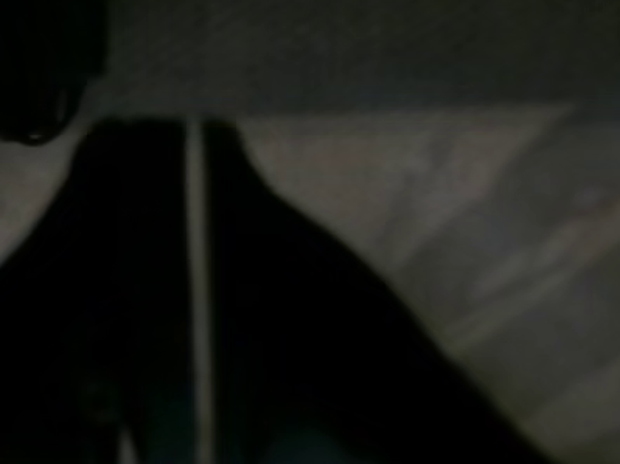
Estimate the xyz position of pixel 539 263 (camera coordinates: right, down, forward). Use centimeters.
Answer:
(23.7, 3.4, 94.2)

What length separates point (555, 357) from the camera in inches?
42.23

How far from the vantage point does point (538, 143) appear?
2.686ft

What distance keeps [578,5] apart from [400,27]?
0.461 ft

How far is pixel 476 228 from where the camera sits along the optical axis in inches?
35.02

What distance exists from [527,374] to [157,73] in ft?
2.061

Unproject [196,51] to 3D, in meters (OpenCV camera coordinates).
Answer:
(-0.095, -0.147, 0.694)

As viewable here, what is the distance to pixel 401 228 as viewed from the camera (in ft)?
2.875

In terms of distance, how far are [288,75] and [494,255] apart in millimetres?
326

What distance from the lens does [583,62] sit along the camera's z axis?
757 millimetres

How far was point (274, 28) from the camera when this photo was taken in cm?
69.0

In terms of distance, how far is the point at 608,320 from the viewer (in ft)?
3.382

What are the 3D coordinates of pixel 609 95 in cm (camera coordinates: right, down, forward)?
(25.5, -11.8, 78.7)

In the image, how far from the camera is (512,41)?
0.731 metres

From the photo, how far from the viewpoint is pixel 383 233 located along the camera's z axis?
877 millimetres

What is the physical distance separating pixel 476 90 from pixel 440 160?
0.261 ft
